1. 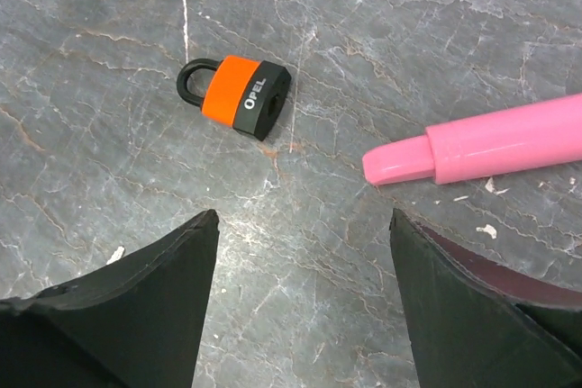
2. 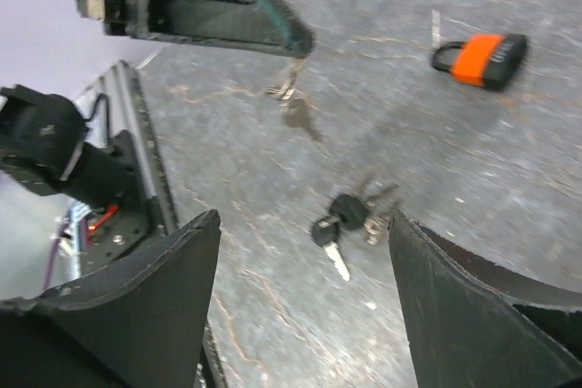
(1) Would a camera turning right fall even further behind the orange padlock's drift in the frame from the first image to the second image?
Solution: no
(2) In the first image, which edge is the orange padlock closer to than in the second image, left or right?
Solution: left
